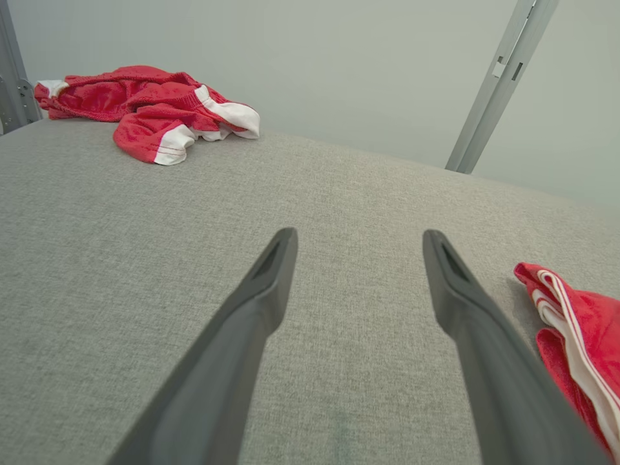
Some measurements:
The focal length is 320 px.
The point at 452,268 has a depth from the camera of 85 millimetres.
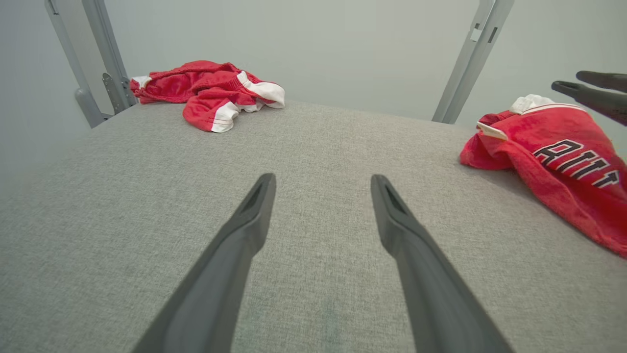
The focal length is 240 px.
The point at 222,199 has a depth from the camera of 216 millimetres.
